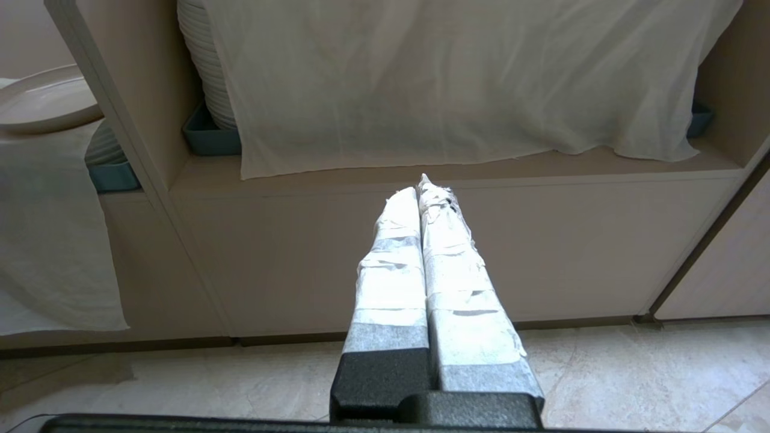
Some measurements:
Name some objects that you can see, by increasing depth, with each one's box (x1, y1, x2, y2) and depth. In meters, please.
1. white plate stack: [177, 0, 236, 129], 0.480 m
2. white plate stack: [85, 121, 127, 167], 0.496 m
3. blue tray: [88, 161, 141, 192], 0.499 m
4. white cloth: [205, 0, 741, 179], 0.512 m
5. white cloth: [0, 121, 128, 335], 0.550 m
6. blue tray: [182, 102, 241, 156], 0.557 m
7. beige round tray: [0, 65, 102, 134], 0.561 m
8. blue tray: [686, 101, 714, 138], 0.562 m

